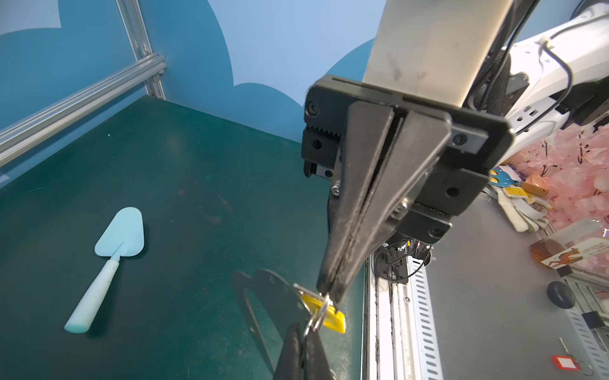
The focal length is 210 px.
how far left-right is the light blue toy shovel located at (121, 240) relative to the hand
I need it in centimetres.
left by 31.0 cm

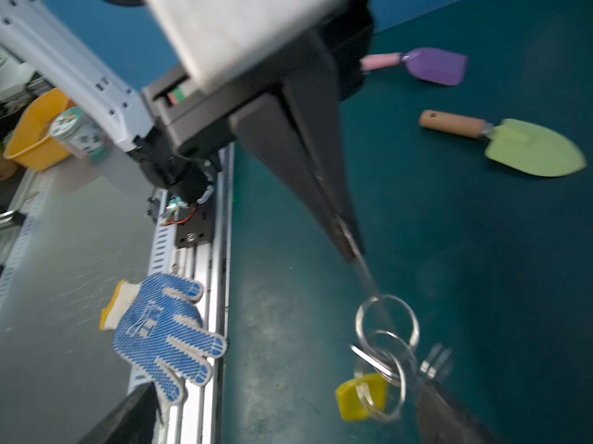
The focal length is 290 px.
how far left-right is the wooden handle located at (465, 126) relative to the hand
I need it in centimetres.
right by 25.1 cm

